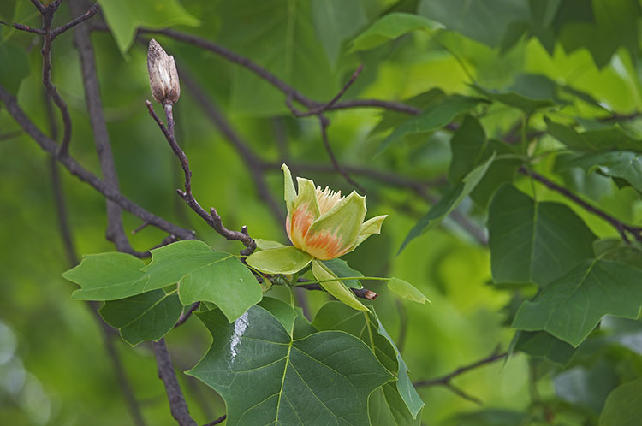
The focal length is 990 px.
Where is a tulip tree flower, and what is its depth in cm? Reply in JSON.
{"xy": [319, 234], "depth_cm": 54.9}
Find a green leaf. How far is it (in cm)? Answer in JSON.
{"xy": [170, 270], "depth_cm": 52.3}
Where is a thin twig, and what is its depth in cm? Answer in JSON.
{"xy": [188, 193], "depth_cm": 52.4}
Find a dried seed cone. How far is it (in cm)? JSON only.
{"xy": [163, 74], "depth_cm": 52.1}
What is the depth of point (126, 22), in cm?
79.6
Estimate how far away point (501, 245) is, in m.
0.75
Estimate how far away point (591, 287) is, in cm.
66.2
